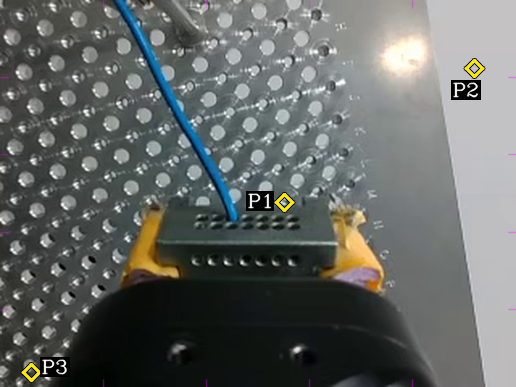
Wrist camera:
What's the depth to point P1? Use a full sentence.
As far as I can tell, point P1 is 33.1 cm from the camera.
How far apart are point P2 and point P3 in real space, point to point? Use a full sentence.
A straight line from point P2 to point P3 would be 35.9 cm long.
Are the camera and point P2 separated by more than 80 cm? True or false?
false
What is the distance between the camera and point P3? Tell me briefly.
Point P3 sits 32.0 cm from the camera.
